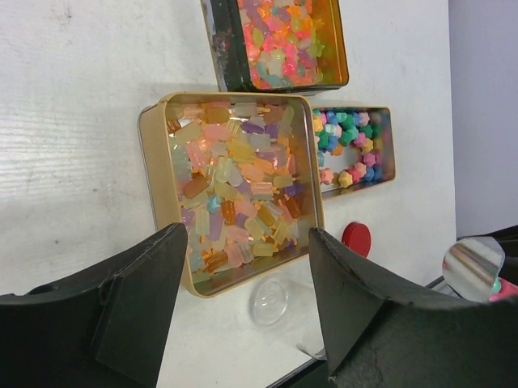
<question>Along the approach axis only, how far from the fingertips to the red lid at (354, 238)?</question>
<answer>approximately 7.3 in</answer>
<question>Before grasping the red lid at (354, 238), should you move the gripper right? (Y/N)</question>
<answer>Y</answer>
